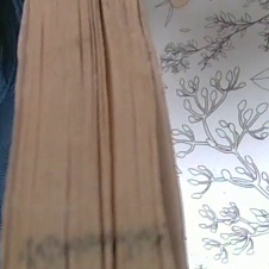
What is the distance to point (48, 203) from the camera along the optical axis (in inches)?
2.54

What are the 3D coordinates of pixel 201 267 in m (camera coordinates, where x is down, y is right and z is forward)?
(0.069, 0.034, 0.251)

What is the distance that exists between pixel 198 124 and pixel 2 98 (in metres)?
0.10

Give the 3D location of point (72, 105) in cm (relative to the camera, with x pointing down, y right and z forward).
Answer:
(-0.5, -1.0, 7.2)

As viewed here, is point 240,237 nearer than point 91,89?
No

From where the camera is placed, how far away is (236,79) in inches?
9.56

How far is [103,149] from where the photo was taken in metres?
0.07

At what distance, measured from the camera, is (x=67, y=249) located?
6.3 centimetres

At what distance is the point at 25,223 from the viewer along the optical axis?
0.207 feet

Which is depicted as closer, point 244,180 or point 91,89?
point 91,89

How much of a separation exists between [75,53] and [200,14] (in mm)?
187

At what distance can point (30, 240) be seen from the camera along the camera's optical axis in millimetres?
63

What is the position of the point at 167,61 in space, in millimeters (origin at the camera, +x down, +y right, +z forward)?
(-41, 17, 262)

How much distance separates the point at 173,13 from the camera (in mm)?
260

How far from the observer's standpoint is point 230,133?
24.4 centimetres

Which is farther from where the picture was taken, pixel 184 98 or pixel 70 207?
pixel 184 98

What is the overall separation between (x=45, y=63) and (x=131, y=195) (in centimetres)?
2.6

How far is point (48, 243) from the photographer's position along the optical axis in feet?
0.21

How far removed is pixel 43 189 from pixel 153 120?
2.0cm

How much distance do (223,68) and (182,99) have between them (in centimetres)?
2.7

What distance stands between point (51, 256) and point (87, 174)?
0.042ft
